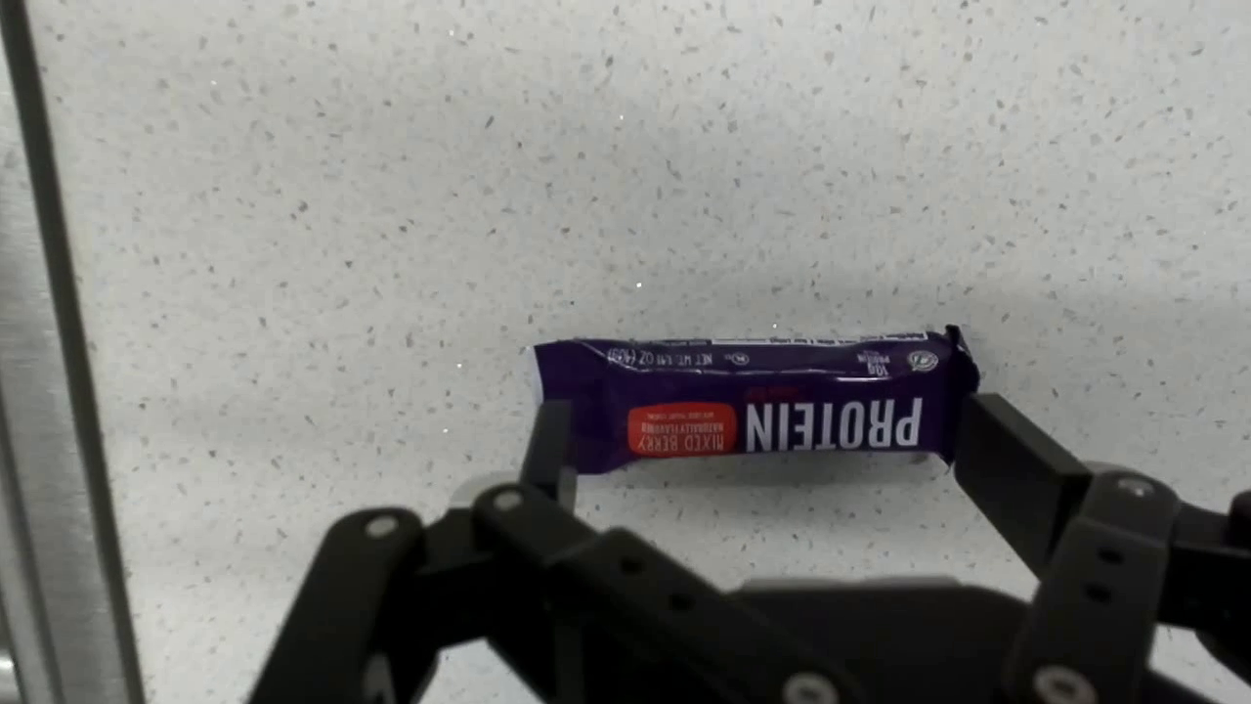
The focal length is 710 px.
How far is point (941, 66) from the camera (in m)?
0.212
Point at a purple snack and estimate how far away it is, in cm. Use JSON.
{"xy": [670, 397], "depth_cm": 22.7}
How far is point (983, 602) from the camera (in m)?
0.091
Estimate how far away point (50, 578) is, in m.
0.260
